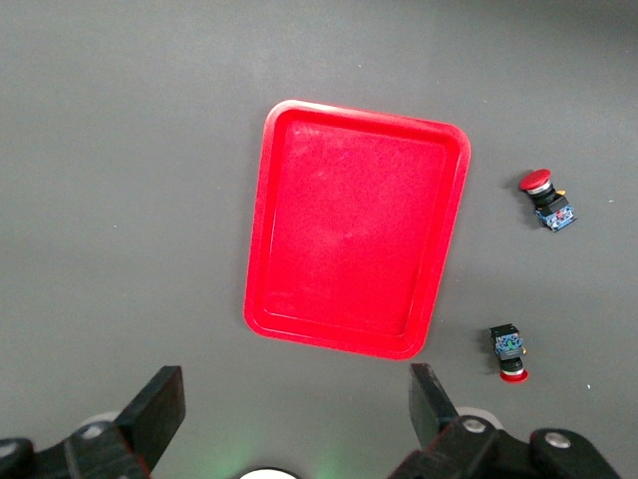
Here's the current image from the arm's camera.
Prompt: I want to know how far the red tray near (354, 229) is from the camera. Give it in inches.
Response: 21.6 inches

